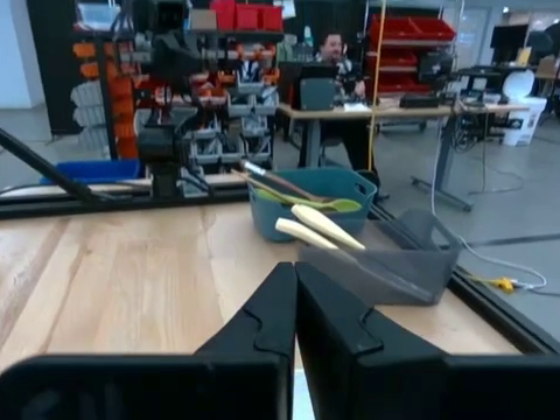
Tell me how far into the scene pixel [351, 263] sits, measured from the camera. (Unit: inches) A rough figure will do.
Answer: 18 in.
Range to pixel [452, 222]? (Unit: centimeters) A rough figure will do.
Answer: 275 cm.
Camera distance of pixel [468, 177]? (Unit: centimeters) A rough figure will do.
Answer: 365 cm.
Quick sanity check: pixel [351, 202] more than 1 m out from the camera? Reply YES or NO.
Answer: NO.
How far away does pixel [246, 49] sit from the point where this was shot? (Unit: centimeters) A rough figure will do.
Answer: 214 cm.
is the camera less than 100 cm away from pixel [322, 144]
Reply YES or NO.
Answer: NO.
